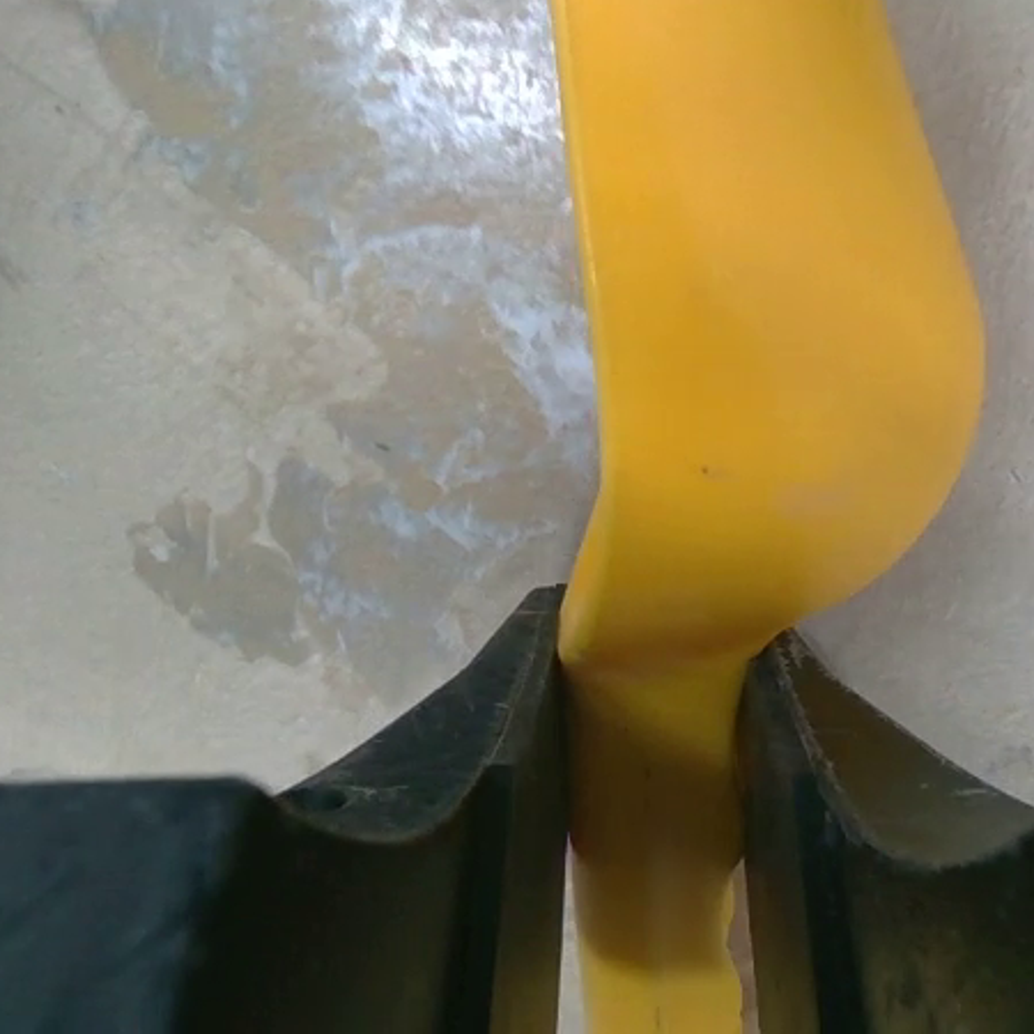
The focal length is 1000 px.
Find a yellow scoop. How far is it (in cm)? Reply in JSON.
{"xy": [780, 288], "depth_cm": 11.1}
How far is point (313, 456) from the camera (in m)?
0.163
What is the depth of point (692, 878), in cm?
12.8
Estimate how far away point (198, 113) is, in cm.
15.4
